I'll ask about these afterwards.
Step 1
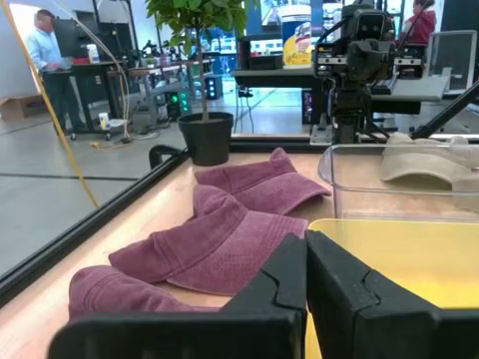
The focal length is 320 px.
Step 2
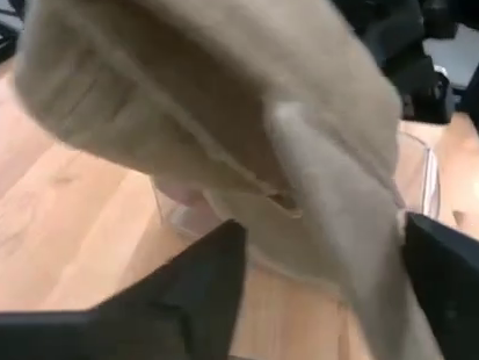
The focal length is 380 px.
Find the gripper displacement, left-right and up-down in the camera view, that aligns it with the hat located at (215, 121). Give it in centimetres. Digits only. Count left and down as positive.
3.0, -2.9
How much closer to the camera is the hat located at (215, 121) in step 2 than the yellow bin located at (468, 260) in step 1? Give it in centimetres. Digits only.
23.0
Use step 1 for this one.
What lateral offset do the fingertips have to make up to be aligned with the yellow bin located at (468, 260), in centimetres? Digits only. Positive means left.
-19.5
